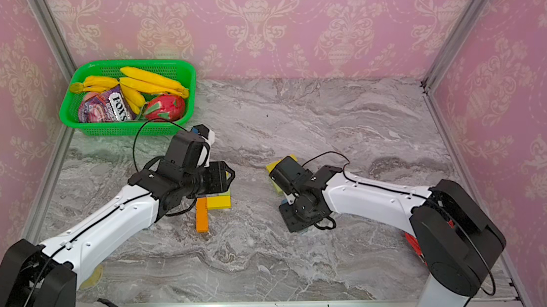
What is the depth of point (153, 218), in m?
0.59
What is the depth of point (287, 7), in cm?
103.6
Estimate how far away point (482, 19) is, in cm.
102.2
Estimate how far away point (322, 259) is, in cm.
86.5
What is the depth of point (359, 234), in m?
0.91
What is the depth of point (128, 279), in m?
0.85
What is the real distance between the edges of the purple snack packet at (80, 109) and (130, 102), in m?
0.14
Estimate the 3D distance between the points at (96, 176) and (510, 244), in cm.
108.2
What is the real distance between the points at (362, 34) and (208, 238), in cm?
74.1
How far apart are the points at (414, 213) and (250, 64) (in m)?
0.80
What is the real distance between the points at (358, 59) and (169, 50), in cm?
60.9
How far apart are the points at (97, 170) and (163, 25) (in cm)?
46.0
